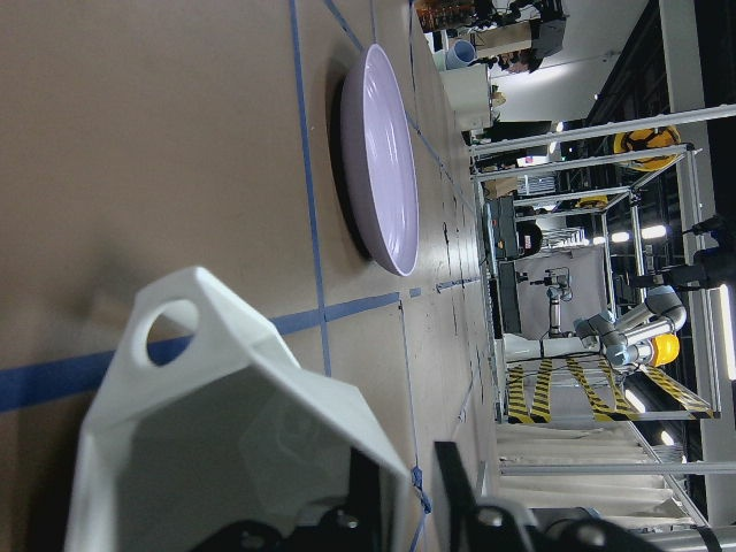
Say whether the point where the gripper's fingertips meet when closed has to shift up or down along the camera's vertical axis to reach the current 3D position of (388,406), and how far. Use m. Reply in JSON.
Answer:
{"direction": "down", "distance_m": 0.058}

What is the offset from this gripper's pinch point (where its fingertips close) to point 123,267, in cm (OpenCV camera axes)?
(-9.0, -6.1, 0.7)

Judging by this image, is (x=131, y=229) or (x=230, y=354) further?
(x=131, y=229)

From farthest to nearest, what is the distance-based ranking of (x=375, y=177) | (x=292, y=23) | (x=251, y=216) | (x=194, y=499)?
(x=375, y=177) > (x=292, y=23) > (x=251, y=216) > (x=194, y=499)

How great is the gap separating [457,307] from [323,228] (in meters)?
0.762

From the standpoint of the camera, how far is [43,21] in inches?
5.72

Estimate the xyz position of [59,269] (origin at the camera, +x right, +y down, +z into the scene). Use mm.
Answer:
(-84, -1, 143)

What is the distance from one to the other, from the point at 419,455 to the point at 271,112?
1.378 ft

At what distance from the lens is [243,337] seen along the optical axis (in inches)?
5.72

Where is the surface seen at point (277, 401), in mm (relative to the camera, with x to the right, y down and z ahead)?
(-27, 37, 153)

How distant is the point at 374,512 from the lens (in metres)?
0.117

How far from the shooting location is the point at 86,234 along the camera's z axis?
0.504 feet

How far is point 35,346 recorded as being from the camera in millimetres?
133

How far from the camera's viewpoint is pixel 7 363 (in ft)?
0.411

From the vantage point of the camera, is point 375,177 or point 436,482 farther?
point 375,177

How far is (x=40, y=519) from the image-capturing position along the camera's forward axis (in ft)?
0.425

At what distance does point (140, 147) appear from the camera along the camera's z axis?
0.594 feet

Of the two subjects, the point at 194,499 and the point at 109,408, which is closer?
the point at 109,408

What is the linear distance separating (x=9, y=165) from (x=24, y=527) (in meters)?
0.088

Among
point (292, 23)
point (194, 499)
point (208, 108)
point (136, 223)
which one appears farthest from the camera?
point (292, 23)

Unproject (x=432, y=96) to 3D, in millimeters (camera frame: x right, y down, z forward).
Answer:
(116, -347, 1029)

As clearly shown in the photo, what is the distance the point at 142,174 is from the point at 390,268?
27.3 centimetres

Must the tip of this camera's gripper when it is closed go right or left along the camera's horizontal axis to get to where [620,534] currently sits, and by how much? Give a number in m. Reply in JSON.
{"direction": "right", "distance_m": 0.037}

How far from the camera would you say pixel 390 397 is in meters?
0.485

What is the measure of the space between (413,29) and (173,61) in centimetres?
74.5

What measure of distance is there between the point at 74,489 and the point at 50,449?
0.013 metres

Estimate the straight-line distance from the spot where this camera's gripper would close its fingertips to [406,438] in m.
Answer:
0.386
